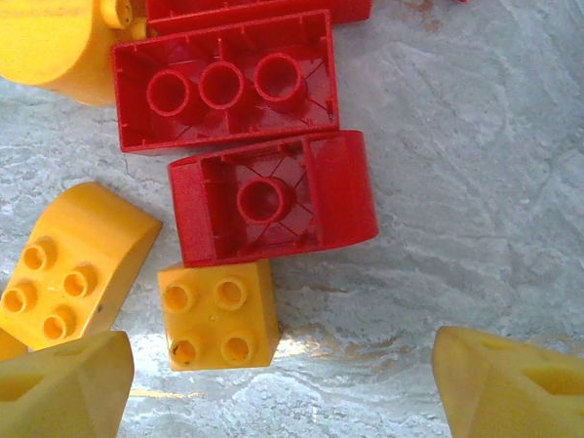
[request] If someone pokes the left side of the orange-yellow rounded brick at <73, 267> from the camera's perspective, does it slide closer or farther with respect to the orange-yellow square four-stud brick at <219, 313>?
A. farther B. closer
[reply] B. closer
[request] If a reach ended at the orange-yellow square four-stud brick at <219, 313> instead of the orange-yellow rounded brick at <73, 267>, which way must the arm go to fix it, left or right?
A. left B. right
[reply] A. left
